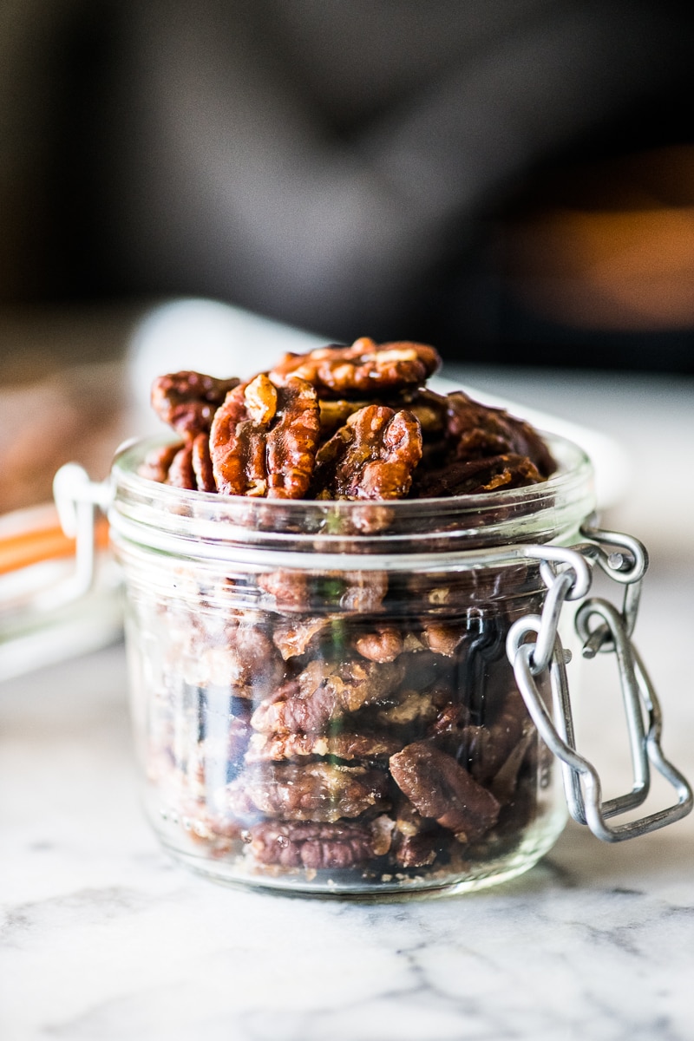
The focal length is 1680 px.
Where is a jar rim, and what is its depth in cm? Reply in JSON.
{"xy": [347, 520], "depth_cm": 29.7}
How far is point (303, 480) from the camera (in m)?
0.305
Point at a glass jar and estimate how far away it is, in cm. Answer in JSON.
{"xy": [343, 678], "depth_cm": 29.8}
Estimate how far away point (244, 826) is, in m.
0.311
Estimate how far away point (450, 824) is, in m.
0.303
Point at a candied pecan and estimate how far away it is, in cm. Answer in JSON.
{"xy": [304, 791], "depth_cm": 30.2}
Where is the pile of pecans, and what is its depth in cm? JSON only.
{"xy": [349, 651], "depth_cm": 30.0}
